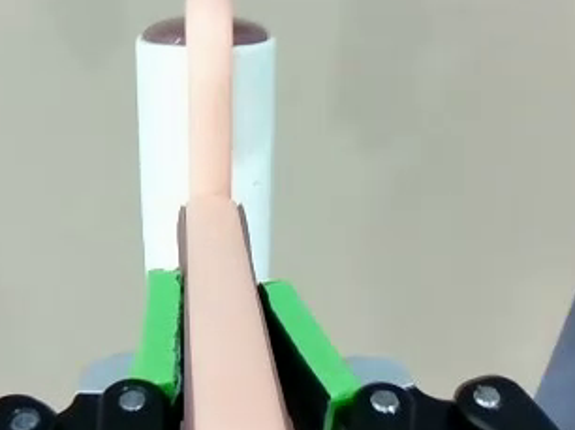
- Can you tell how far the spot at 418,122 is from the camera? [cm] Roughly is fine. Tell me briefly.
- About 45cm from the camera.
- The spot at 388,2 is it farther from camera than the roller @ 209,126?
- yep
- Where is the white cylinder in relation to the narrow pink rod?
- The white cylinder is behind the narrow pink rod.
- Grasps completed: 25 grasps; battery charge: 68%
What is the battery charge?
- The battery charge is 68%.
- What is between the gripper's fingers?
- A pale pink handle
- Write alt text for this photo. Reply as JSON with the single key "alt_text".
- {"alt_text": "A gripper with green and black fingers around a pale pink handle, with a white cylinder behind it on a plain beige background."}
